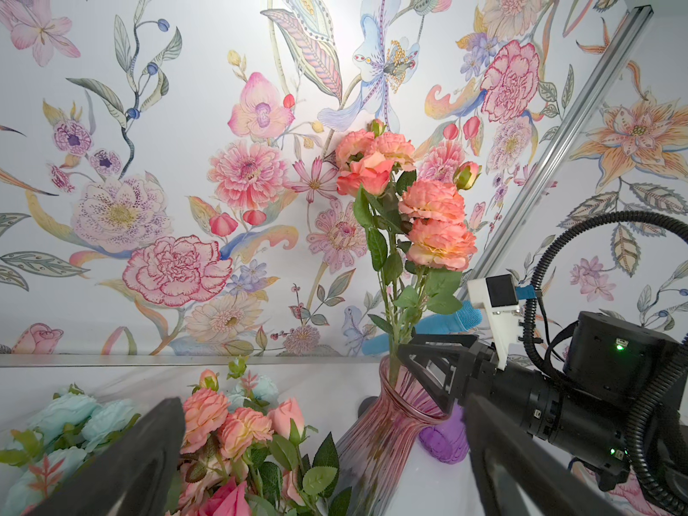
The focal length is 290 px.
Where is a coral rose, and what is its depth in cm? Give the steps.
Position in the image: (433, 199)
Edges: (403, 196), (464, 204)
Apparent span = sqrt((464 - 403)^2 + (204 - 196)^2) = 62 px
Actual span ≈ 6.8 cm
Depth = focal length * actual span / apparent span = 290 * 6.8 / 62 = 31.8 cm
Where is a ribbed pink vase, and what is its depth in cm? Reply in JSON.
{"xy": [376, 445], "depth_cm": 37.2}
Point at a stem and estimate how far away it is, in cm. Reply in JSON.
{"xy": [275, 50], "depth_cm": 40.5}
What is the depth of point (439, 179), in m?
0.636
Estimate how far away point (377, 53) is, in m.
0.464
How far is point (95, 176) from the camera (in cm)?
38.2
